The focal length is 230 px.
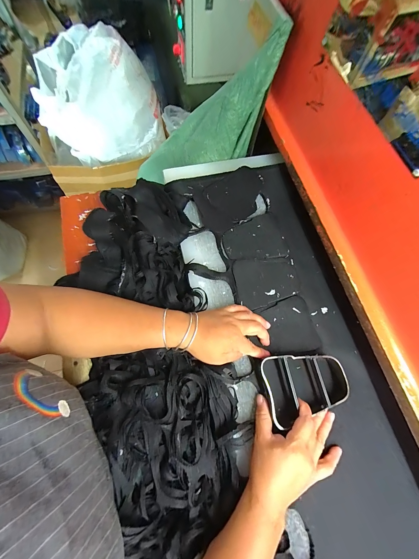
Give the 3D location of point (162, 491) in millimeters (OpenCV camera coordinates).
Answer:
(-62, 278, 299)

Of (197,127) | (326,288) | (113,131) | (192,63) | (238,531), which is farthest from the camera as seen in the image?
(113,131)

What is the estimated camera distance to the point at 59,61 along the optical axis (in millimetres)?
886

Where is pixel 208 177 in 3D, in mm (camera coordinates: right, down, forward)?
(-3, -221, 496)

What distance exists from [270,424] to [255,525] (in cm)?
10.7

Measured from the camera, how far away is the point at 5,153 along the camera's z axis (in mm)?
1076

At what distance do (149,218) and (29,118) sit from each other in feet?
3.927

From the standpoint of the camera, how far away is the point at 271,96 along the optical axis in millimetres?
486

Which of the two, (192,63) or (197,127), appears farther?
(192,63)

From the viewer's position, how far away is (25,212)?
4.322ft

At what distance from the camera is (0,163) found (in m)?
1.089

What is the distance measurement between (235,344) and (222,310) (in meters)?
0.064

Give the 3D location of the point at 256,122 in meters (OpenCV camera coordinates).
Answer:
(0.110, -0.363, 0.526)

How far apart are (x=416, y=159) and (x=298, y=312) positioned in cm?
26.1

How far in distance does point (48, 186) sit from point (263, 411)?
61.93 inches

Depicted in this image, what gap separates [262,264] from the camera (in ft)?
1.468

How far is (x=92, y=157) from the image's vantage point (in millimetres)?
1020

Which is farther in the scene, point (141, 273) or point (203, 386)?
point (141, 273)

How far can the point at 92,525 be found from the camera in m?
0.186

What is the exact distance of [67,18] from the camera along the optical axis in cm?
146.6

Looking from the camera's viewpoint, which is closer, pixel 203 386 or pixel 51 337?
pixel 51 337

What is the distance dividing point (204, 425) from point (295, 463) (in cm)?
13.0

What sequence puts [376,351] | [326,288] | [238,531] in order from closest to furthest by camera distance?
[238,531] < [376,351] < [326,288]
